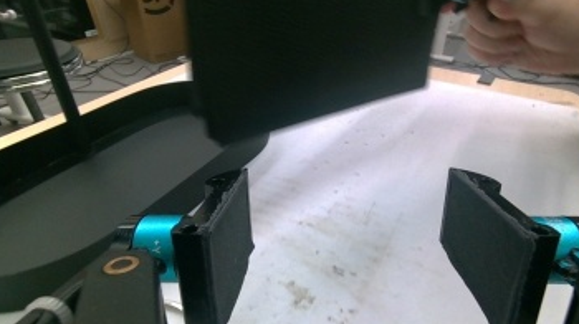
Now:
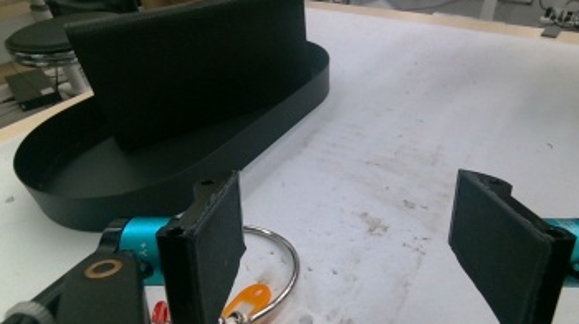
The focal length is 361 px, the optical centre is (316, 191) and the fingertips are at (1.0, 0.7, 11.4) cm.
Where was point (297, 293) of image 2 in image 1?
out of view
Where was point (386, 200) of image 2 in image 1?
[315, 267]
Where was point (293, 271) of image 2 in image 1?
out of view
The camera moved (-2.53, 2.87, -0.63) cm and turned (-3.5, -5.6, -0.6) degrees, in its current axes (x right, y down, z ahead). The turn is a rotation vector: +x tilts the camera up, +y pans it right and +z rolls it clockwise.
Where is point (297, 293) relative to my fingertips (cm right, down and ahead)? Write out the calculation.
In image 1: out of view, so can't triangulate
Depth by eye ~ 19.2 cm
Right of the camera = (x - centre x) * depth / focal length = (297 - 316) * 19.2 / 361 = -1.0 cm
Down from the camera = (y - centre y) * depth / focal length = (293 - 191) * 19.2 / 361 = 5.4 cm
From the fingertips = (right, down, depth) - fingertips = (-1.0, 5.4, 19.2) - (1.0, 0.7, 11.4) = (-2.0, 4.7, 7.8) cm
Would closing now pinch that exact spot? no
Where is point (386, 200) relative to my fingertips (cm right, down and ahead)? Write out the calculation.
In image 1: (315, 267)
Lens distortion: small
With the camera's turn undone = (315, 267) rotated by (3.5, 5.6, 0.6) degrees = (350, 245)
Parallax in y = 245 - 200 = 45 px
Pixels from centre = 245 - 191 = 54 px
Depth = (focal length * move down - pixels from centre * move ahead) / parallax = (361 * 2.87 - 54 * (-0.63)) / 45 = (1036.07 - (-34.02)) / 45 = 1070.09 / 45 = 23.8 cm
Right of the camera = (x - centre x) * depth / focal length = (386 - 316) * 23.8 / 361 = 4.6 cm
Down from the camera = (y - centre y) * depth / focal length = (200 - 191) * 23.8 / 361 = 0.6 cm
From the fingertips = (right, down, depth) - fingertips = (4.6, 0.6, 23.8) - (1.0, 0.7, 11.4) = (3.6, -0.1, 12.4) cm
Would closing now pinch that exact spot? no
